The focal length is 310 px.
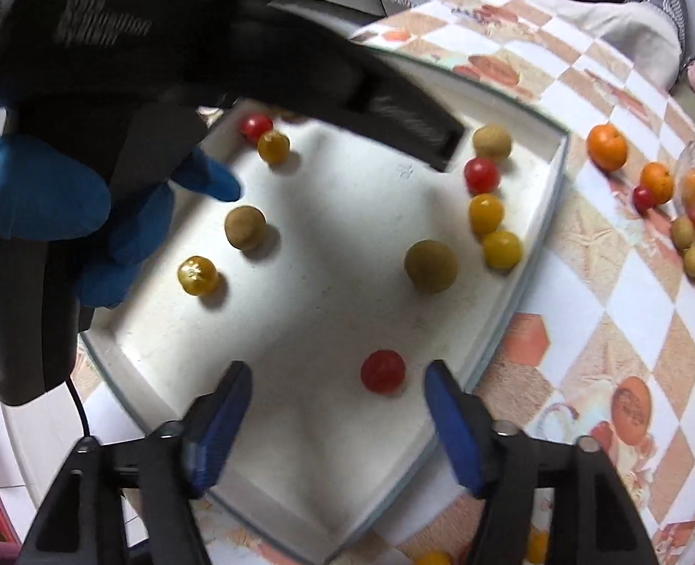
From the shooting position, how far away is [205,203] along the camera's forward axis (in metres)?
0.20

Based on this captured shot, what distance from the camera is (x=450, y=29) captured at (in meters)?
0.25

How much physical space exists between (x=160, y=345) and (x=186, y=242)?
7.0cm

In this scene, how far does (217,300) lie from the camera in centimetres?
17.4

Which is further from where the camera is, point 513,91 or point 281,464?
point 513,91

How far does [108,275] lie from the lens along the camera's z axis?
7.7 cm

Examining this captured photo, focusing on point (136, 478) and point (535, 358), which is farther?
point (535, 358)

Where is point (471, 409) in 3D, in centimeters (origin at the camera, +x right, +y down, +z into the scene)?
(3.8, 3.9, 8.5)

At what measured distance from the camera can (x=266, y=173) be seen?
0.20 metres

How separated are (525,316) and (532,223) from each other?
0.06 meters

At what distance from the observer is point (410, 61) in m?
0.19

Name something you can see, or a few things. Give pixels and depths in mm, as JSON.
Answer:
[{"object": "red cherry tomato", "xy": [383, 370], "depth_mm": 141}]

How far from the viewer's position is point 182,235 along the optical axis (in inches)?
7.55

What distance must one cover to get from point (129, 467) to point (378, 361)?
0.11 m

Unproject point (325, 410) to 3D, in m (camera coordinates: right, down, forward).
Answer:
(-0.011, 0.065, 0.151)

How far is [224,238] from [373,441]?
0.484 ft

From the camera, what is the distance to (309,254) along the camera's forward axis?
0.578 feet

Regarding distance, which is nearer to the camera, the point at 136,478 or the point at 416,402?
the point at 136,478
